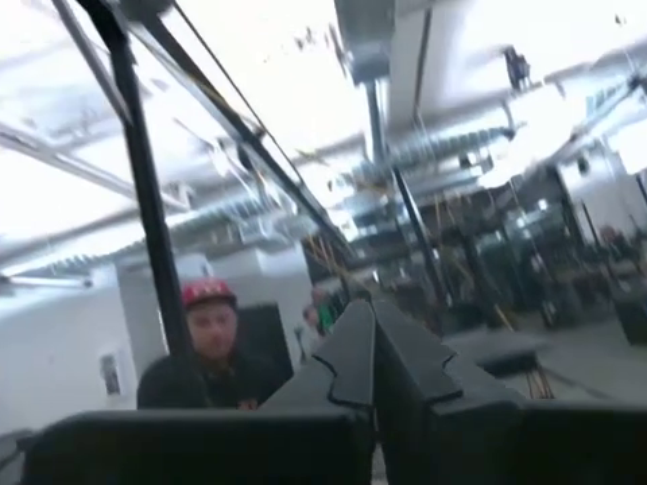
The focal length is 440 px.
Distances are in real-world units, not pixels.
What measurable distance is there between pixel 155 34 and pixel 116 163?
1.293 metres

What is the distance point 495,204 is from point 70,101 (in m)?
3.704

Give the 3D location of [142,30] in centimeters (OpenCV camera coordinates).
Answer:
(-81.6, -95.7, 196.8)

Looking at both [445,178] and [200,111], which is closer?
[200,111]

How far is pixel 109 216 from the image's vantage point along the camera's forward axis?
3.441 metres

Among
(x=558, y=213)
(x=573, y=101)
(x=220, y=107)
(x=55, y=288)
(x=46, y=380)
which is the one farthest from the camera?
(x=558, y=213)

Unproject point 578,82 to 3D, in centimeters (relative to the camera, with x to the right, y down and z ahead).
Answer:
(219.7, -137.3, 369.8)

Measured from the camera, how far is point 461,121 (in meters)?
3.877

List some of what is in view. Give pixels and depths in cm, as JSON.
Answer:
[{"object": "person", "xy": [209, 342], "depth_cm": 111.5}]

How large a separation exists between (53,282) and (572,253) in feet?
14.853

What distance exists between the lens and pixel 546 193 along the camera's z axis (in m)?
4.275

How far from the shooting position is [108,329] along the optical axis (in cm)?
321.5

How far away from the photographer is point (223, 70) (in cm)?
247.2

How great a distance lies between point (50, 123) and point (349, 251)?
2348 millimetres

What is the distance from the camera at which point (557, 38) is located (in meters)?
3.120

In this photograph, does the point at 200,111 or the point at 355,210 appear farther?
the point at 355,210

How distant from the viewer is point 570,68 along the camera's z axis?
11.543 feet

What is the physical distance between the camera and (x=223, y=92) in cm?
262.7
